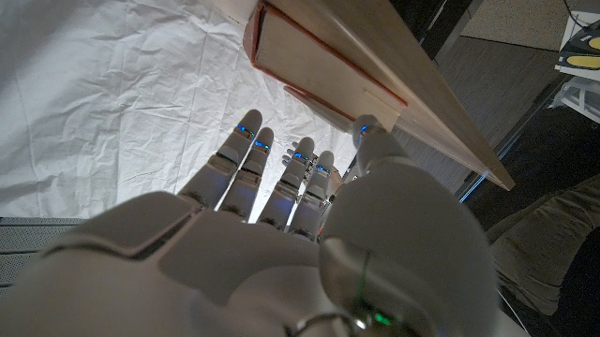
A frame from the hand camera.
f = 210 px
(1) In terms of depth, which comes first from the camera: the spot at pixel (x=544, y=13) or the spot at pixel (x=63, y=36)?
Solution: spot at pixel (x=63, y=36)
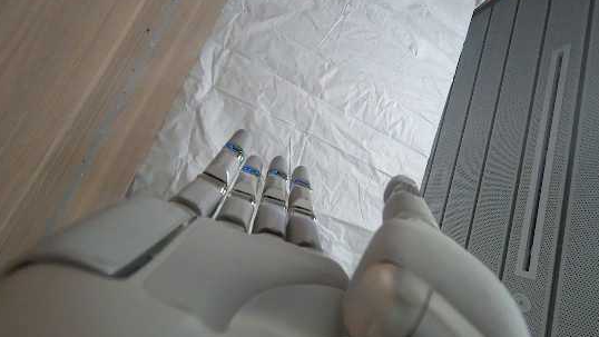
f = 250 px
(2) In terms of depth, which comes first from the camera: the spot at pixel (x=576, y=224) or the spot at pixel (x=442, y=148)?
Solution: spot at pixel (x=576, y=224)
